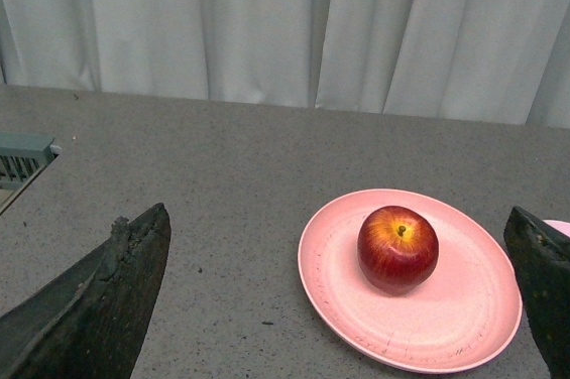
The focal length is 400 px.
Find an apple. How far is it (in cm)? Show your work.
Location: (396, 239)
Edge pixels: (365, 218), (425, 278)
Size in pixels = sqrt((425 - 365)^2 + (278 - 218)^2) = 85 px
True size: about 7.9 cm
Distance from the camera = focal length * true size / size in pixels = 400 * 7.9 / 85 = 37.2 cm
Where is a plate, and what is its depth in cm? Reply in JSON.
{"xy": [451, 325], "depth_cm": 38.5}
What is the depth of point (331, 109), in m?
0.762
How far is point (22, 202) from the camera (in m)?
0.510
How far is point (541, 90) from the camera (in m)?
0.741
